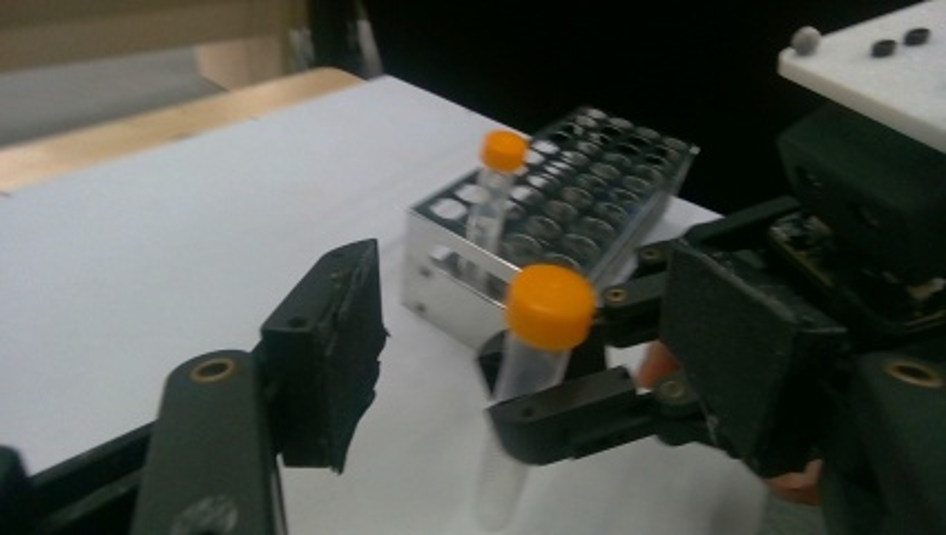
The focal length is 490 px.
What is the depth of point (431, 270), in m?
0.281
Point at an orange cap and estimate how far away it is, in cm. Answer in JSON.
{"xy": [549, 295], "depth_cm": 12.0}
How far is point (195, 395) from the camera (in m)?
0.068
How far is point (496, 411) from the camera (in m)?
0.132
